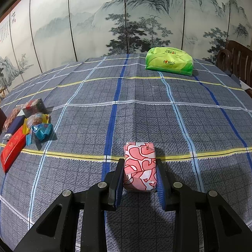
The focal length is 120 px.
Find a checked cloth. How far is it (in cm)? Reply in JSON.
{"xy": [216, 126], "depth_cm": 16.6}
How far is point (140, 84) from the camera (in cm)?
24.9
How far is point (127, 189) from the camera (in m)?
0.099
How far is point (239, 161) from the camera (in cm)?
12.1
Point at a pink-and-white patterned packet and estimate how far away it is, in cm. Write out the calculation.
Pixel: (140, 167)
Opposite edges: (124, 166), (156, 167)
Size in the image = √((156 - 124)² + (167 - 166)²) = 32 px
True size ≈ 2.9 cm
Distance from the camera = focal length · true size / size in the image = 120 · 2.9 / 32 = 10.9 cm
